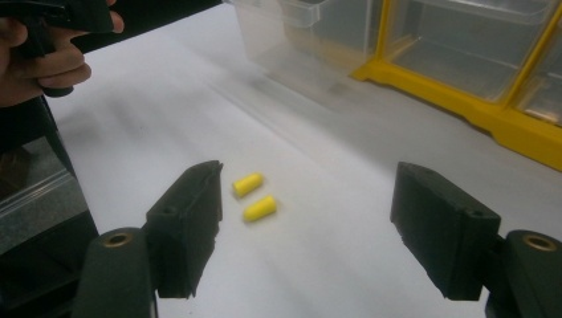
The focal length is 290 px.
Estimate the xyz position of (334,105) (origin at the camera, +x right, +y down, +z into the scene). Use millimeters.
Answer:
(55, -54, 293)

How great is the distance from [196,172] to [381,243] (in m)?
0.148

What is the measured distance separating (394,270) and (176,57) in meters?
0.382

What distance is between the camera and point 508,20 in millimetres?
189

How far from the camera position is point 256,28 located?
27.4 centimetres

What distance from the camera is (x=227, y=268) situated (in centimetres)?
19.0

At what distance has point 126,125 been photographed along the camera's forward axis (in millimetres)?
312

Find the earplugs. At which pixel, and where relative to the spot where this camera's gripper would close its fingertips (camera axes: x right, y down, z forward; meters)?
[260, 210], offset (-0.023, 0.030, 0.095)

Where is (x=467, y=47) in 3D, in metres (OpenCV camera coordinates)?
(0.149, -0.089, 0.228)

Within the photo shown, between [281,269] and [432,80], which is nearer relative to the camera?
[281,269]

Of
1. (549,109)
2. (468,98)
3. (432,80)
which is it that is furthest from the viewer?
(432,80)

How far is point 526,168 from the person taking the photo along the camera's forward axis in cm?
21.8

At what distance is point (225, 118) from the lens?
297 millimetres

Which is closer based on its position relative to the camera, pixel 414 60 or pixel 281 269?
pixel 281 269

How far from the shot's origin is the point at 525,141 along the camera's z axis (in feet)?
0.716

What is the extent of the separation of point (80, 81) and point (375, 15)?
0.908ft

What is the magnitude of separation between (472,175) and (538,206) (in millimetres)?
43

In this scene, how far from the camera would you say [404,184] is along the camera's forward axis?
0.091m
